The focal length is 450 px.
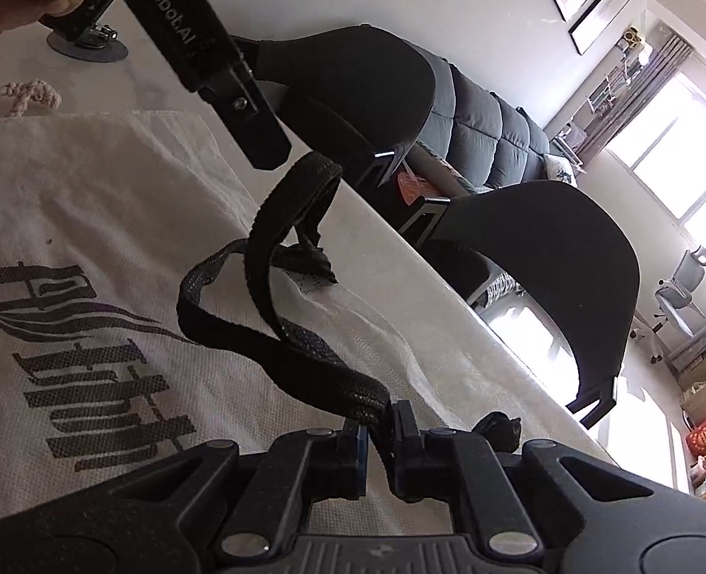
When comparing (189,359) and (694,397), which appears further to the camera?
(694,397)

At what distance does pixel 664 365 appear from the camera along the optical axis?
12.270 feet

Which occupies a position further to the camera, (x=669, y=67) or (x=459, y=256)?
(x=669, y=67)

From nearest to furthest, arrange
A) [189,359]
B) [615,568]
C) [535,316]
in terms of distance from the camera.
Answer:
[615,568] < [189,359] < [535,316]

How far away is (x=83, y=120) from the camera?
0.839 feet

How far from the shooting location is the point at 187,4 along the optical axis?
0.319ft

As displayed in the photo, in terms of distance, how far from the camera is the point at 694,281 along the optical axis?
3550mm

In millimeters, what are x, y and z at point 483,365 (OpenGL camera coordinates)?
(92, -56, -310)

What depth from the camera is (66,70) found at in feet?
0.940

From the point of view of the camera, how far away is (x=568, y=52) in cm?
250.4

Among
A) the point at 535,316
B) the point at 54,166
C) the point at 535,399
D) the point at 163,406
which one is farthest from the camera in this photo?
the point at 535,316

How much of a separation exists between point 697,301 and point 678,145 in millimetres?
1642

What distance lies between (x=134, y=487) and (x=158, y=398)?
0.319 feet

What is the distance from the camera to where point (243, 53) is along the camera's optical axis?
3.304 ft

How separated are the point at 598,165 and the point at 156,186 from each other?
193.28 inches

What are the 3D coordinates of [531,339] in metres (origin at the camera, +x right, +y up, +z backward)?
(0.946, -0.273, -2.283)

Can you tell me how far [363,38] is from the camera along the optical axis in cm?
104.5

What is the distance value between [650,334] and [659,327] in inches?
5.03

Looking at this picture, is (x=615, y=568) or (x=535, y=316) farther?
(x=535, y=316)

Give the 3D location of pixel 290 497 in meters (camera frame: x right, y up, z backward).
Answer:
(-0.010, -0.034, -0.067)

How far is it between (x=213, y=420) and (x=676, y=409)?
4106mm

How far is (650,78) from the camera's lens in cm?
350.6

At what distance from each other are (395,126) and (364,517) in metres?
0.976
